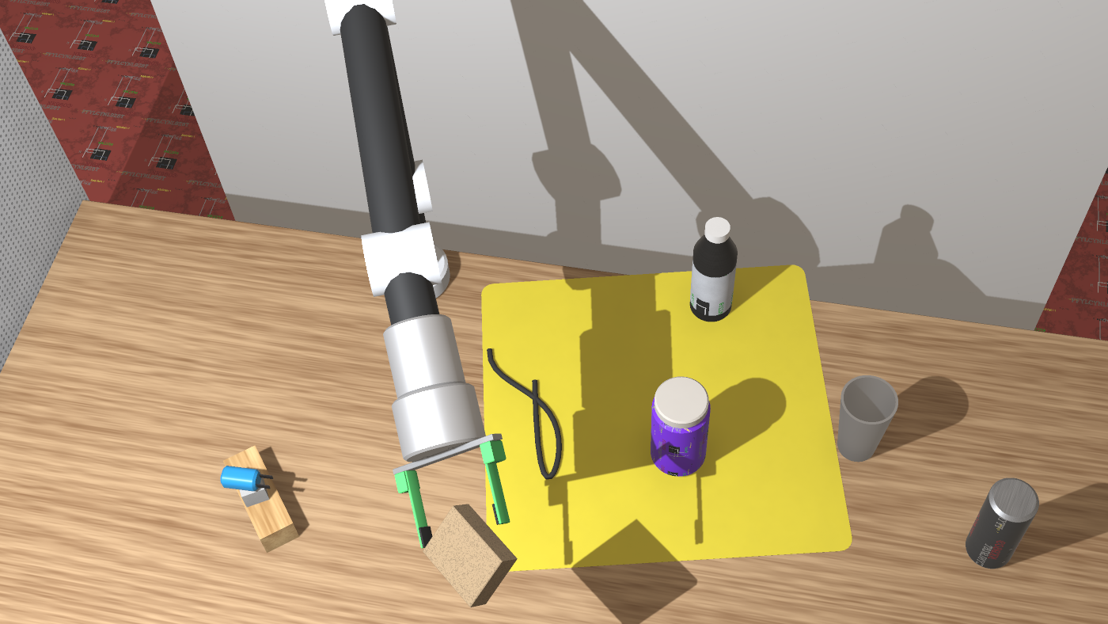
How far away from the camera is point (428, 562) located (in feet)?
5.398

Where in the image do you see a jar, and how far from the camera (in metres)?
[680, 426], 1.587 metres

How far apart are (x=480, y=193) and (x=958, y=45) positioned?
0.842m

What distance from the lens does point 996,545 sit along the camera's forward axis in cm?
155.6

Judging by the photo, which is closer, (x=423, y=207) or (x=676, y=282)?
(x=423, y=207)

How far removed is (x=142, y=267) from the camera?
1900 mm

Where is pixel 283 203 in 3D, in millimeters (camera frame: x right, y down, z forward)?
(-485, -194, 2517)

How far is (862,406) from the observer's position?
167.5 centimetres

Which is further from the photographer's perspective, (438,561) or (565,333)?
(565,333)

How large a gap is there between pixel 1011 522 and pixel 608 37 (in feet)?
2.939

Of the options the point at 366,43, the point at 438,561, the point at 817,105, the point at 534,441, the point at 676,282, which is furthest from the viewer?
the point at 817,105

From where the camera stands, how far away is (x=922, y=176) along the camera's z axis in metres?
2.119

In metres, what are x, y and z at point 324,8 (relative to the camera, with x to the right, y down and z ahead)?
(-0.340, -0.448, 2.070)

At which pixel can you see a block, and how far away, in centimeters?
[268, 511], 164.8 centimeters

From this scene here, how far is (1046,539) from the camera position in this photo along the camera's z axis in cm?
162.8

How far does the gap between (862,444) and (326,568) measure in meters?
0.646

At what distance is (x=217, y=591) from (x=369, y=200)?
20.58 inches

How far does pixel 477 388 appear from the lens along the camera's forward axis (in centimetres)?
177.3

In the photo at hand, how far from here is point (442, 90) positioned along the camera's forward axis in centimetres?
217.2
